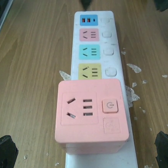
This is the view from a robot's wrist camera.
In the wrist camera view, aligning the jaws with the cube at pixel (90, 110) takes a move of 0.004 m right and 0.001 m up.
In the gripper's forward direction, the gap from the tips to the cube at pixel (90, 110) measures 0.036 m.
